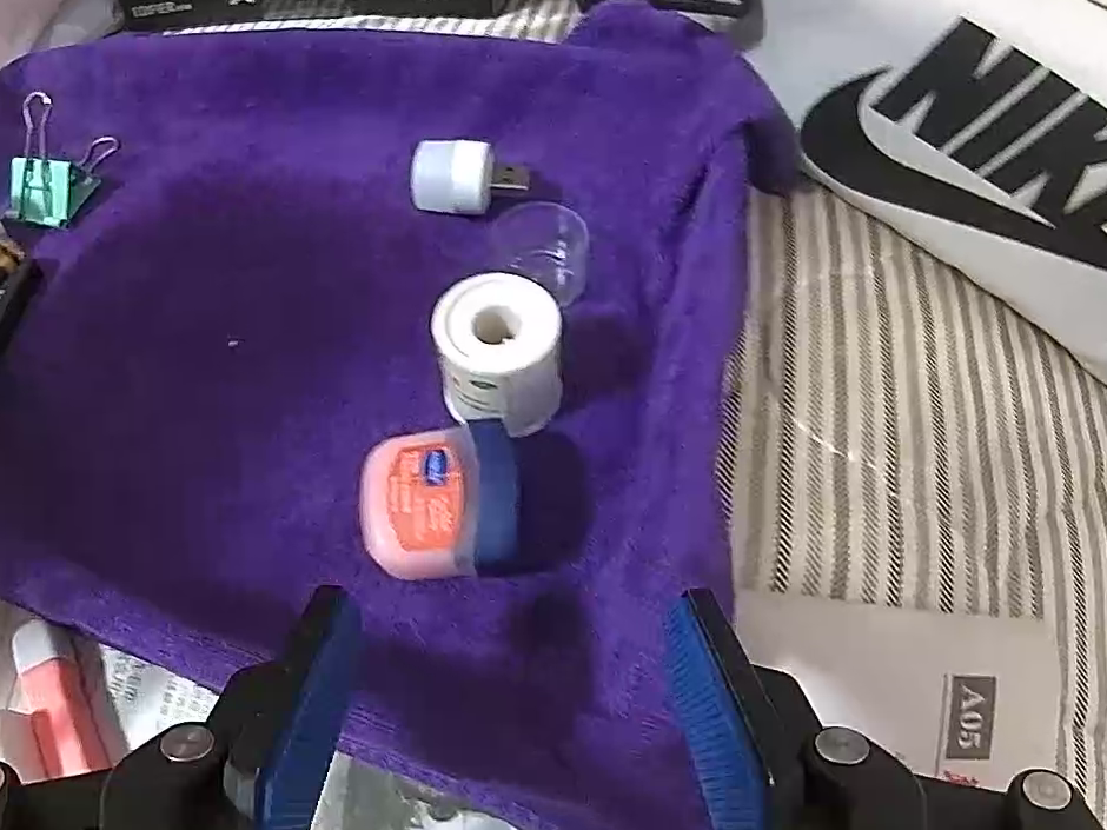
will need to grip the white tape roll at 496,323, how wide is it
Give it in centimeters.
Best guess: 2.7 cm.
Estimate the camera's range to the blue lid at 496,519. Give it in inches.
I'd say 6.0 in.
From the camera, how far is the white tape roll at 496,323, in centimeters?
About 16.9 cm.
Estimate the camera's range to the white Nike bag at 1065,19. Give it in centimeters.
12.2 cm.
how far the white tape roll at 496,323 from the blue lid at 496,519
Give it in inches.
Straight line: 1.9 in.
